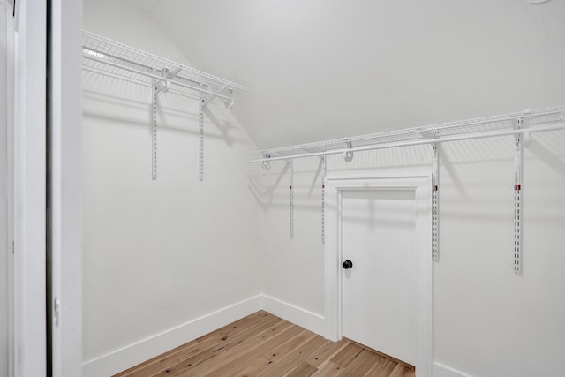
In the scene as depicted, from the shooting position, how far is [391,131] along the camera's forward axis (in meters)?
2.02

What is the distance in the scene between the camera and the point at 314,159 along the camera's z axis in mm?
2777

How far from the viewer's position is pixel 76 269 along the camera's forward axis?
62 cm

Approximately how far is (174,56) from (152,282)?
2034 millimetres

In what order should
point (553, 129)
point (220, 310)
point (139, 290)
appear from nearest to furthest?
point (553, 129) → point (139, 290) → point (220, 310)

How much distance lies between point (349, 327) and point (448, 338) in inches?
34.2

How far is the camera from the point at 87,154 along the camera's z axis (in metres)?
1.98

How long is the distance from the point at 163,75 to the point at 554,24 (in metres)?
2.38

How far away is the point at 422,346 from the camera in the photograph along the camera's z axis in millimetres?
2061

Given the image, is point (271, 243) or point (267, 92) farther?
point (271, 243)

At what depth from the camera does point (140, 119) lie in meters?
2.25

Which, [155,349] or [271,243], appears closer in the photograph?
[155,349]

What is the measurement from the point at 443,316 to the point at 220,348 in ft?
6.06

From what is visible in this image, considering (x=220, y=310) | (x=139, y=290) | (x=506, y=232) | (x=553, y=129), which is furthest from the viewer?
(x=220, y=310)

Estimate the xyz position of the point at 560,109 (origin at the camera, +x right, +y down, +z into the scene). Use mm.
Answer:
(1437, -407, 1411)

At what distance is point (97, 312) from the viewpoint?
2018mm

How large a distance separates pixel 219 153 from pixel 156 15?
4.26 feet

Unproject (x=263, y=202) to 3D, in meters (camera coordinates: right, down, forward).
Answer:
(-0.22, 0.17, 3.22)

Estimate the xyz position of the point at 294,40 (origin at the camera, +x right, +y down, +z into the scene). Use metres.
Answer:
(0.09, -1.07, 1.97)

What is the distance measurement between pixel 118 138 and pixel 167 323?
5.34ft

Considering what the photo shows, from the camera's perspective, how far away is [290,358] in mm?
2301

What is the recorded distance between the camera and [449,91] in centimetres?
175

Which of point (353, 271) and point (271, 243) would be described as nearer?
point (353, 271)
